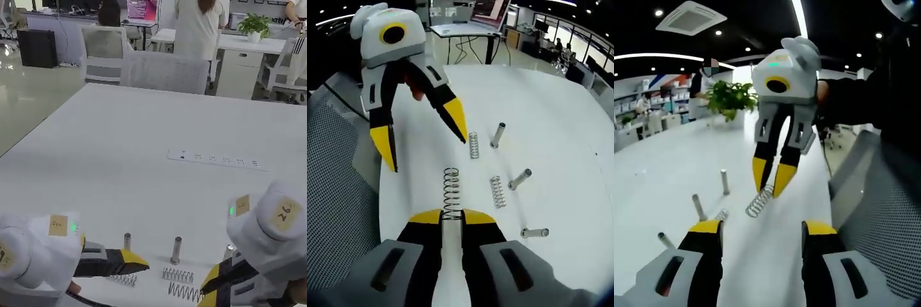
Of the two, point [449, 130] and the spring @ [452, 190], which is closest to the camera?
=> The spring @ [452, 190].
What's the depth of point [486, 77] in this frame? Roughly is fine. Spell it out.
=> Four hundred thirteen millimetres.
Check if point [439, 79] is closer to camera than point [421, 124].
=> Yes.
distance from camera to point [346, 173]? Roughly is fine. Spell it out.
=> One hundred sixty-six millimetres.
